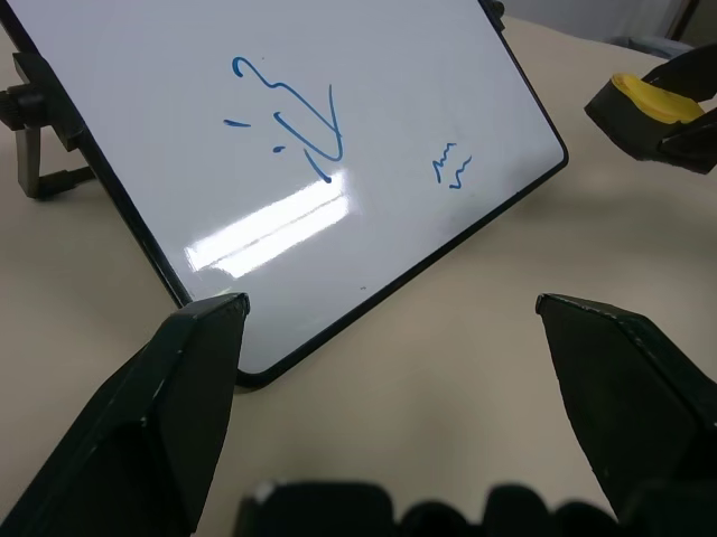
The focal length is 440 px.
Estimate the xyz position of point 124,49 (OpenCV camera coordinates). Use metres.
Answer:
(-0.091, -0.087, 0.171)

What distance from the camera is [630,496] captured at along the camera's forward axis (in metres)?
0.07

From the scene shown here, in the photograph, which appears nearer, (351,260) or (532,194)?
(351,260)

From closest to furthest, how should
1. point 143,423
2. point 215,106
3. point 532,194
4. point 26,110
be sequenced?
point 143,423, point 26,110, point 215,106, point 532,194

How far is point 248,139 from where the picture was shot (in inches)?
7.41

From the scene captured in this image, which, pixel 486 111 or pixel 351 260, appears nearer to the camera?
pixel 351 260

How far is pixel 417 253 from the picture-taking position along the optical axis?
0.718ft

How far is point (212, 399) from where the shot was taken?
3.11 inches

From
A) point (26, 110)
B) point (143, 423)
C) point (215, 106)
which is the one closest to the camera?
point (143, 423)

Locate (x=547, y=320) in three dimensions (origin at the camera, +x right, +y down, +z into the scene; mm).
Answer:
(44, 12, 101)

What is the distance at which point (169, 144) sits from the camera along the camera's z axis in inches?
6.73

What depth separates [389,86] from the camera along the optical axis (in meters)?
0.24

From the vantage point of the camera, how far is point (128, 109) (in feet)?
0.55

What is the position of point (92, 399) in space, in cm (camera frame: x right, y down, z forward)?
(-3.7, 1.8, 6.2)

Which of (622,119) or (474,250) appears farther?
(474,250)

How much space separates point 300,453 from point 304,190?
108 millimetres

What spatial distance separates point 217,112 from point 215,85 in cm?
1.3

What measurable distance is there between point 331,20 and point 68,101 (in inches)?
5.34

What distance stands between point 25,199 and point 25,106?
11.6 centimetres

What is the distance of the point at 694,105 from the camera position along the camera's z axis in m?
0.20

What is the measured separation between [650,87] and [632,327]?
0.18 metres

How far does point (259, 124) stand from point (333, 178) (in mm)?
40

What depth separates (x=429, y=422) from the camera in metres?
0.17
